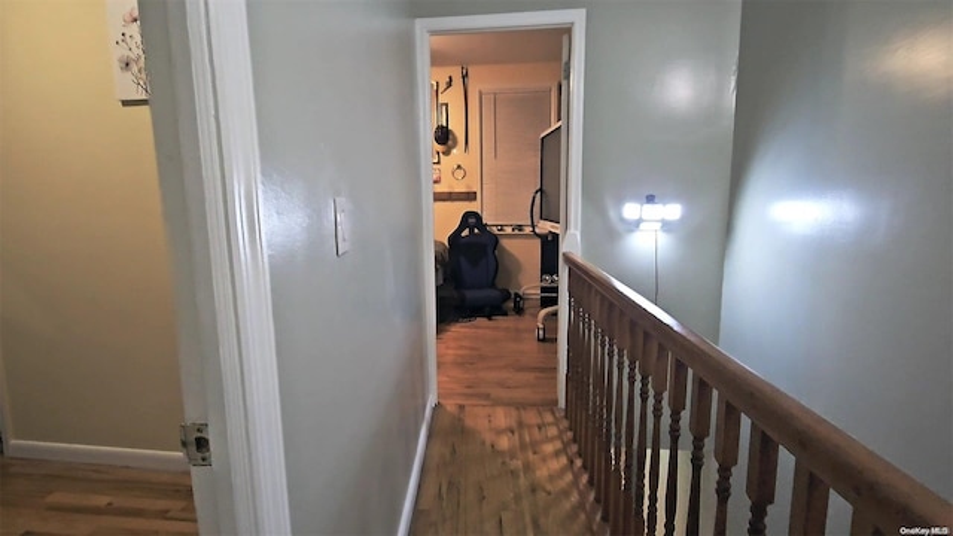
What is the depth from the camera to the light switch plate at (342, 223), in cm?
106.3
